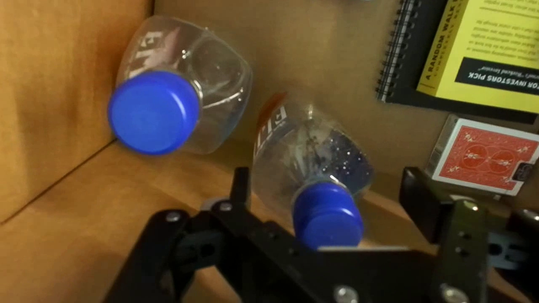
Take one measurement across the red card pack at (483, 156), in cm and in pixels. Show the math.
Actual size ≈ 6.7 cm
Edges: (477, 189), (491, 124)
Size in pixels = √((491 − 477)² + (189 − 124)²) = 66 px
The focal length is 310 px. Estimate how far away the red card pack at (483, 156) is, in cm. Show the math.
Depth = focal length × actual size / size in pixels = 310 × 6.7 / 66 = 31.5 cm
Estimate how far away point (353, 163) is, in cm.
16.0
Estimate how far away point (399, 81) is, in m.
0.276
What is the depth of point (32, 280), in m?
0.118
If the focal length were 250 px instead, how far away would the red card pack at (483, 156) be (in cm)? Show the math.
Depth = focal length × actual size / size in pixels = 250 × 6.7 / 66 = 25.4 cm
